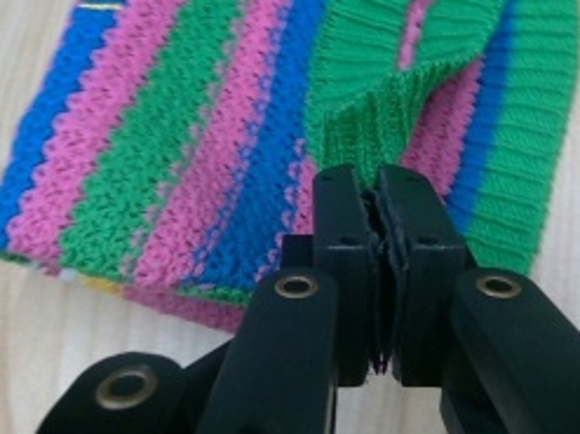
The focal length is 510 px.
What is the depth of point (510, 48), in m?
0.14
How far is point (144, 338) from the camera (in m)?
0.14
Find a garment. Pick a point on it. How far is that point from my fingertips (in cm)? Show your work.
Where the fingertips would meet: pixel (372, 249), depth ≈ 11.4 cm
Garment: pixel (275, 57), depth ≈ 14.2 cm
Ahead = object depth - fingertip depth = 14.2 - 11.4 = 2.8 cm
Right of the fingertips ≈ -2.4 cm
Down from the fingertips ≈ -5.2 cm
Straight-line distance = √(ahead² + right² + down²) = √(2.8² + (-2.4)² + (-5.2)²) = 6.4 cm
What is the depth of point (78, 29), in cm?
14.2
